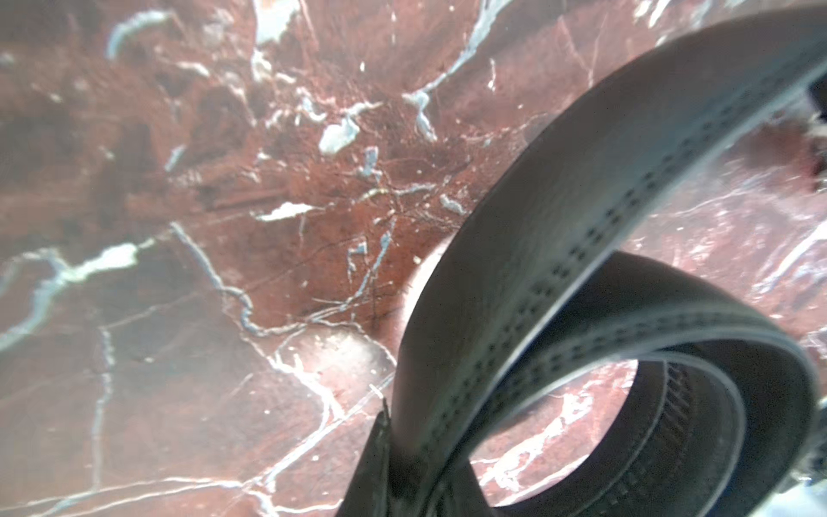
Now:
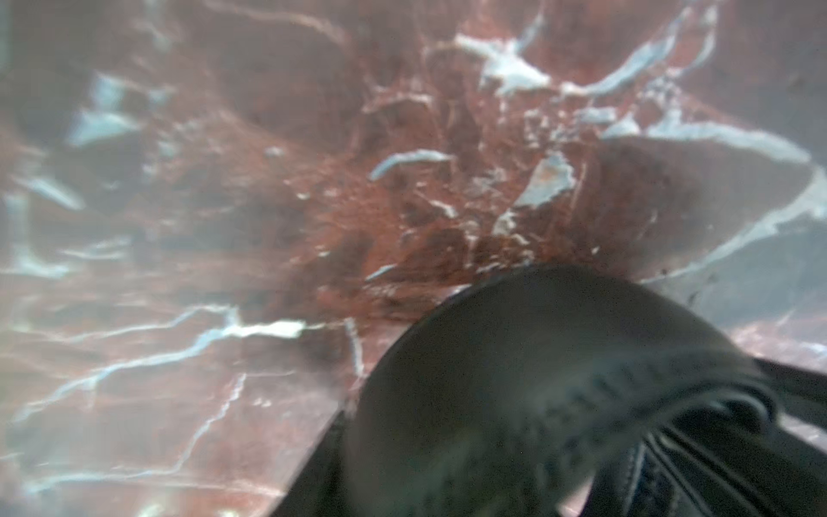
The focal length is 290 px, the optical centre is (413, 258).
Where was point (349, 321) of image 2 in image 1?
[176, 225]
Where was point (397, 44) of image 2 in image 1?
out of view
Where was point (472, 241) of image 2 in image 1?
[242, 94]
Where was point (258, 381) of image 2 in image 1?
[123, 331]
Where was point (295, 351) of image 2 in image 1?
[141, 281]
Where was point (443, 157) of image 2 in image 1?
[163, 13]
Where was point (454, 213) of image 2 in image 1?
[207, 70]
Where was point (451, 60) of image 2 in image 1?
out of view
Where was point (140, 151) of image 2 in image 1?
out of view
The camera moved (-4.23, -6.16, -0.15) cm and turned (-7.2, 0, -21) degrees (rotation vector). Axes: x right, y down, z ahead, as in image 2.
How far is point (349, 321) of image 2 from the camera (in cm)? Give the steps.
Same point in image 1: (176, 225)
Lens distortion: small
With the camera's turn undone = (176, 225) rotated by (7.2, 0, 21) degrees = (202, 101)
Disparity in y = 101 - 321 = -220 px
Pixels from centre = 101 - 258 = -157 px
Depth = (focal length · move down - pixels from centre · move ahead) / disparity = (290 · (-6.16) - (-157) · (-0.15)) / (-220) = (-1786.4 - 23.55) / (-220) = -1809.95 / (-220) = 8.2 cm
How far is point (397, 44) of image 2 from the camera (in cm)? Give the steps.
Same point in image 1: out of view, so can't triangulate
Depth by eye ≈ 5.3 cm
